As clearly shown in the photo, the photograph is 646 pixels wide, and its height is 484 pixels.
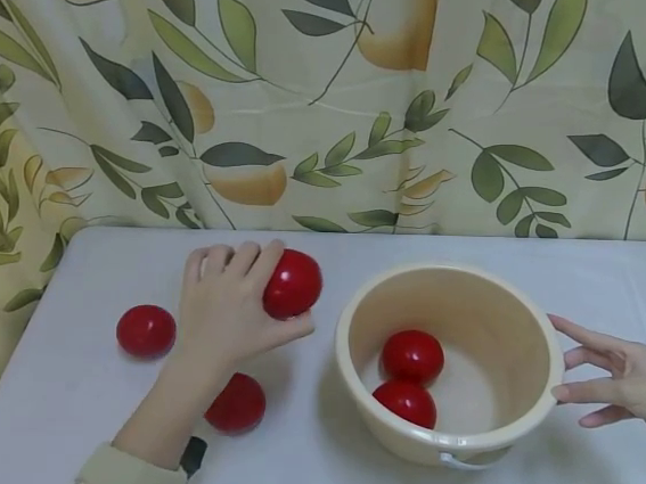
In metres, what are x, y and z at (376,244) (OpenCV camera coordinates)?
(0.072, 0.004, 0.744)

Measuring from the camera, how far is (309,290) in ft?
1.56

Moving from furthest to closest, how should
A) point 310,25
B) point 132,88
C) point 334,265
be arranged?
1. point 334,265
2. point 132,88
3. point 310,25

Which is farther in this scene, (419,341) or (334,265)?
(334,265)

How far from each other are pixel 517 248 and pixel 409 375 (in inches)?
10.55

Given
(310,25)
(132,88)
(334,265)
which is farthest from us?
(334,265)

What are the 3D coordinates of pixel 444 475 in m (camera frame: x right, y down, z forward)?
(0.119, 0.255, 0.560)

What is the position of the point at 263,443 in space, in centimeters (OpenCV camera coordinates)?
(-6.3, 23.3, 58.5)

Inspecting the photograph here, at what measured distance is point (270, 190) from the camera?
0.69 m

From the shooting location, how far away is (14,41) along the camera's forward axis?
0.54 metres

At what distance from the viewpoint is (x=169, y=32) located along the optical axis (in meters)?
0.51

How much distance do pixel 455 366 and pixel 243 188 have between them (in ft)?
1.14

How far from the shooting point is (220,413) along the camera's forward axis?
58.8 cm

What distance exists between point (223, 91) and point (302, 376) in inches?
13.98

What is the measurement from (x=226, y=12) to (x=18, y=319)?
498mm

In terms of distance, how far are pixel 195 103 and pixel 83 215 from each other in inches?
12.48

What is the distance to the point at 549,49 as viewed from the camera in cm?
51.1

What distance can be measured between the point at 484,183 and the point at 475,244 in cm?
11.2

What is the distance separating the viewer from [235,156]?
651mm

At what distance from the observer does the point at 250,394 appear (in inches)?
23.34

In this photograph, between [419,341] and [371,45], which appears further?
[419,341]

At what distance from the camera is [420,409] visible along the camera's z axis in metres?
0.56
